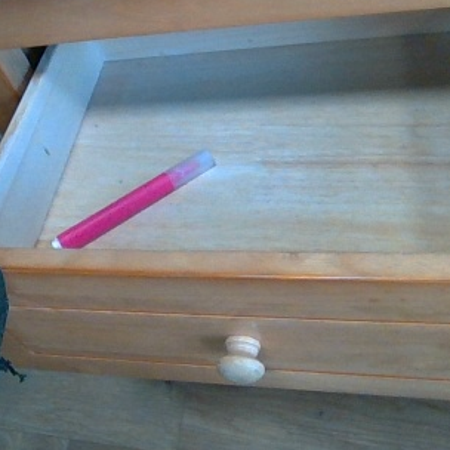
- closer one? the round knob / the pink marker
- the round knob
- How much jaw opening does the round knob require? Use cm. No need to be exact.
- ~2 cm
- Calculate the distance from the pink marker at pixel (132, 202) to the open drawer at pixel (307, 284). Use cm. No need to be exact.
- ~20 cm
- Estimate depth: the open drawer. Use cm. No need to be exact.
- ~25 cm
